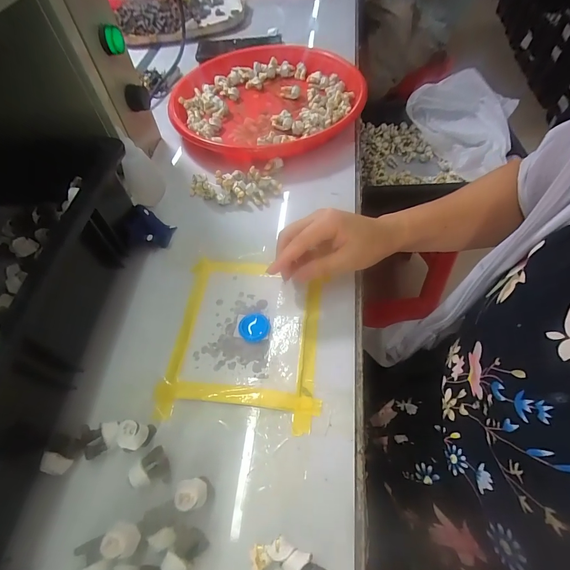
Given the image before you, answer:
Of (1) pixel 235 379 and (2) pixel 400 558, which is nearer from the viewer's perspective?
(1) pixel 235 379

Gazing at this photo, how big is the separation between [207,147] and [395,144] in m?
0.575

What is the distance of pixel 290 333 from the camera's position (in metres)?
0.322

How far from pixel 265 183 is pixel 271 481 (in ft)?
1.081

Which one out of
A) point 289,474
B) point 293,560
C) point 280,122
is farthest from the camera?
point 280,122

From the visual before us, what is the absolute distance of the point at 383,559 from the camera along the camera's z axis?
0.342 metres

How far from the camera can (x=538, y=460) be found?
0.664ft

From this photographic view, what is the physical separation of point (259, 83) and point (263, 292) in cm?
41.5

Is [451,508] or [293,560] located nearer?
[293,560]

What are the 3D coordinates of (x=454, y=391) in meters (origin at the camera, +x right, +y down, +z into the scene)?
(0.153, 0.096, 0.302)

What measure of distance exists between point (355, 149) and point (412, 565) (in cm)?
49.4

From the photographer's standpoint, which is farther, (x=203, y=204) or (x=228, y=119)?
(x=228, y=119)

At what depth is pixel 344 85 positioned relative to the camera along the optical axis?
1.750 feet

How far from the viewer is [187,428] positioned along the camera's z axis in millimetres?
280

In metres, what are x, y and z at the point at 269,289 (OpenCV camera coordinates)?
(-0.016, 0.004, 0.349)

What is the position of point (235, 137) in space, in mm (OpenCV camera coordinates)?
(-74, -217, 495)

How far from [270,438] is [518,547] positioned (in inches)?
6.87

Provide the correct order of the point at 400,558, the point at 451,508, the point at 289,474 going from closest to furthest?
the point at 289,474
the point at 451,508
the point at 400,558

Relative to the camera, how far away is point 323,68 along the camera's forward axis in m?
0.604

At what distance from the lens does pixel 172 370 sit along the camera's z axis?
30.7 cm

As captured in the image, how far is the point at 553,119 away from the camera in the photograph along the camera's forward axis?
1714 mm

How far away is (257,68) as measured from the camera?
593 mm

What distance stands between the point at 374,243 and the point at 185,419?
0.233 m
